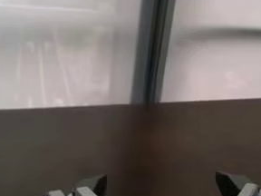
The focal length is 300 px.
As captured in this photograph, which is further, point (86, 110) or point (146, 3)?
point (146, 3)

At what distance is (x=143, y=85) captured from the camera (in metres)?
0.918

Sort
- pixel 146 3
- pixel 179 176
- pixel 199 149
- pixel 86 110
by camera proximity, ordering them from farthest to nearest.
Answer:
pixel 146 3, pixel 86 110, pixel 199 149, pixel 179 176

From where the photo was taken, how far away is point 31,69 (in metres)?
0.804

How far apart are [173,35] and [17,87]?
0.462 meters

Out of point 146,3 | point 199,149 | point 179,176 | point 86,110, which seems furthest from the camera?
point 146,3

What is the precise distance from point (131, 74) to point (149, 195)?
496 millimetres

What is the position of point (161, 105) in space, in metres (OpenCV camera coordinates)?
(0.076, 0.019, 0.710)

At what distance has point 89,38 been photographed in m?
0.814

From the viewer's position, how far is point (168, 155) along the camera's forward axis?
21.42 inches

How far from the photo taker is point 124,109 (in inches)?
26.67

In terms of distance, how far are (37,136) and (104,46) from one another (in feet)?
1.182

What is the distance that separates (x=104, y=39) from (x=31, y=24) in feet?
0.617

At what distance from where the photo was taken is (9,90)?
810 millimetres

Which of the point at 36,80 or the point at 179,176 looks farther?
the point at 36,80

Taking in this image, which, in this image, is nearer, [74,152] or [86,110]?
[74,152]

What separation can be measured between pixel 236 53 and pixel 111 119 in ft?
1.815

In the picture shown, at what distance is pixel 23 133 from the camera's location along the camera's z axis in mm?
567

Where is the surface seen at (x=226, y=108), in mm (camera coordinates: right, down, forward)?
(241, 26, 727)

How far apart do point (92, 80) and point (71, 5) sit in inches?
8.33

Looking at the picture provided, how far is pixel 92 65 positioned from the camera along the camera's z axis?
2.781 ft

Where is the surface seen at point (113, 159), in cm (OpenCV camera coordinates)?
(-2.8, 10.7, 52.1)

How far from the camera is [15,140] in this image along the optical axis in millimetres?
543
